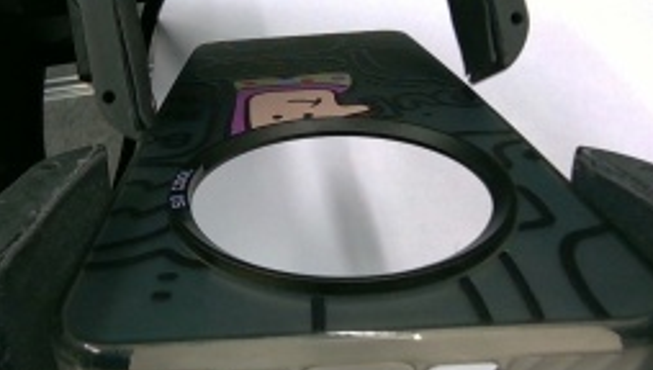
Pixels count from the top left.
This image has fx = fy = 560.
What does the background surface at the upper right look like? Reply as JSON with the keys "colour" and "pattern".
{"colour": "white", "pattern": "plain"}
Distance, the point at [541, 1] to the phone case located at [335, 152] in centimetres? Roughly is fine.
19 centimeters
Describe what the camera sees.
A dark, flat panel with rounded corners, black line patterns and a cartoon face fills most of the view, with a round black-rimmed piece on top of it. Dark gripper parts show at the left and right edges. The background is mostly pale, with some dark shapes at the left.
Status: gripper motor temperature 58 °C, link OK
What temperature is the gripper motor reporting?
58 °C
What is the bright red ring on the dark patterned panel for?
The ring on the panel is black, not red, and the photo doesn't show what it's for.
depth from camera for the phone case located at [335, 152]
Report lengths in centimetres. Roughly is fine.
27 centimeters
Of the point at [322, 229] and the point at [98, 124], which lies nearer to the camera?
the point at [322, 229]
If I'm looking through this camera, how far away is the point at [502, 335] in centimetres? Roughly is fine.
7 centimeters
